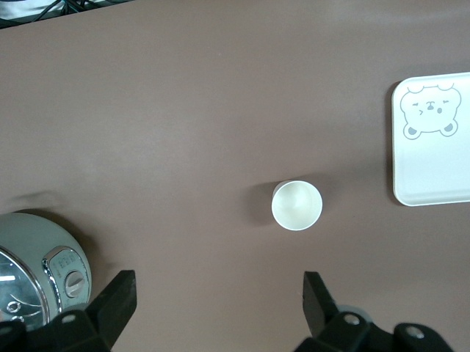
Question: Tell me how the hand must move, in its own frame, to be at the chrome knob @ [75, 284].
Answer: 253 millimeters to the left, 135 millimeters down, 282 millimeters forward.

